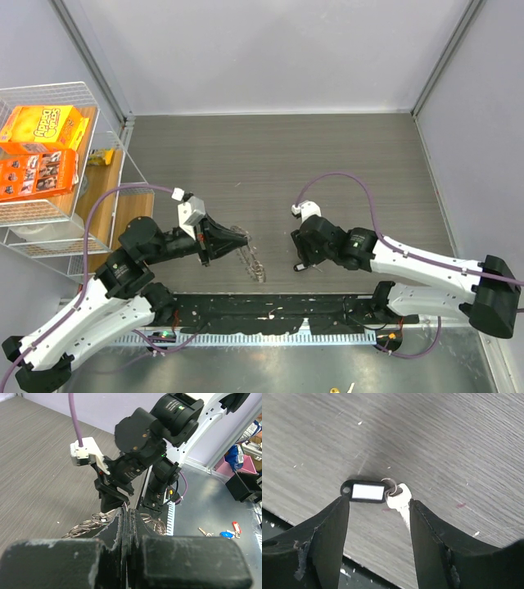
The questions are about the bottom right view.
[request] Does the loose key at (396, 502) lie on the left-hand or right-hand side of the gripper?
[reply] right
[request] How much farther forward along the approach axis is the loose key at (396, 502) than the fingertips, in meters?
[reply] 0.043
